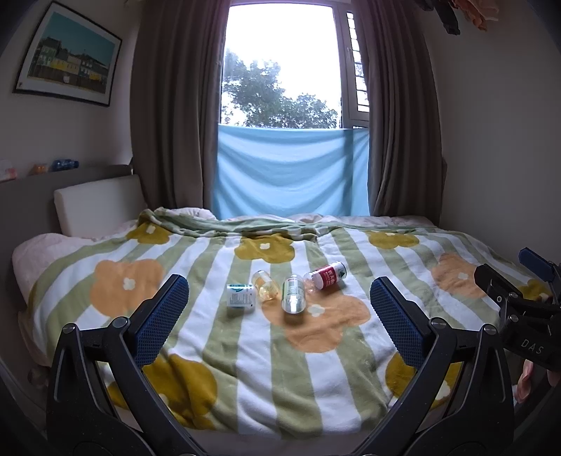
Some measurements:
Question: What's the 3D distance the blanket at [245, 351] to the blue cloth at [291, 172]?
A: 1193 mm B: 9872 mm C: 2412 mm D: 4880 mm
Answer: A: 1193 mm

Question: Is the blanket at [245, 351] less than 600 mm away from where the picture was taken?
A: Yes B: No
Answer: A: Yes

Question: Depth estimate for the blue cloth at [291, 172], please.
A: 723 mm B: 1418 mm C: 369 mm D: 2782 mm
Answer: B: 1418 mm

